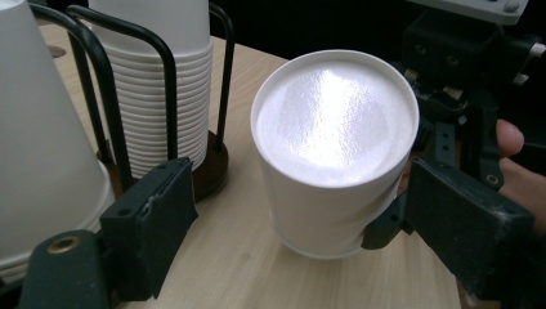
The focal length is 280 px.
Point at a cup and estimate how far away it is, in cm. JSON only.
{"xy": [334, 117], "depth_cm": 9.3}
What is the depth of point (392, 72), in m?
0.093
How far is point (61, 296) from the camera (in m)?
0.048
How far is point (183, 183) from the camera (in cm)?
8.8
